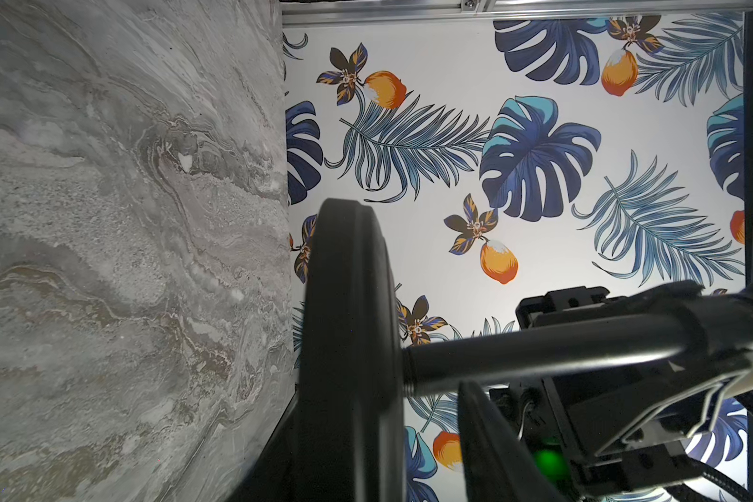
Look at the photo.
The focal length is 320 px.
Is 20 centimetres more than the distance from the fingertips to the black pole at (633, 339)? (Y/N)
Y

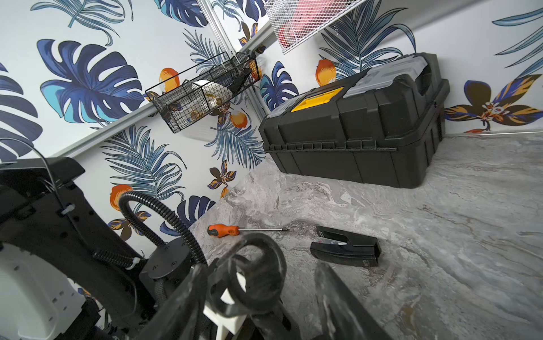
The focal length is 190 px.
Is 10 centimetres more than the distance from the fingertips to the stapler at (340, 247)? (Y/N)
N

